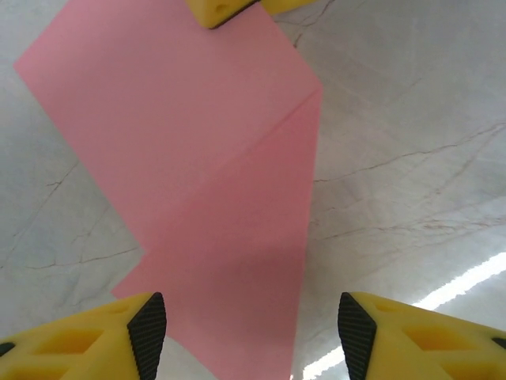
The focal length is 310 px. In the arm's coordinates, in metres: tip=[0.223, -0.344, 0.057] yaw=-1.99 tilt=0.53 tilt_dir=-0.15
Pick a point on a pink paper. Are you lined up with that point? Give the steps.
Pink paper: pixel (190, 122)
Spot straight below the gripper: (264, 279)
Error right in the picture: about -0.032 m
Error up in the picture: about 0.069 m
Picture right, in the arm's axes = (cos(yaw), sin(yaw)) = (cos(-1.99), sin(-1.99)) = (-0.407, -0.913)
Picture up, in the arm's axes = (-sin(yaw), cos(yaw)) = (0.913, -0.407)
Move = error right * picture right + error up * picture up = -0.032 * (-0.407, -0.913) + 0.069 * (0.913, -0.407) = (0.076, 0.001) m
New position = tip + move = (0.223, -0.344) + (0.076, 0.001) = (0.299, -0.343) m
Distance to move = sqrt(0.076^2 + 0.001^2) = 0.076 m
Lined up (within 0.02 m)? 0.076 >= 0.02, so no
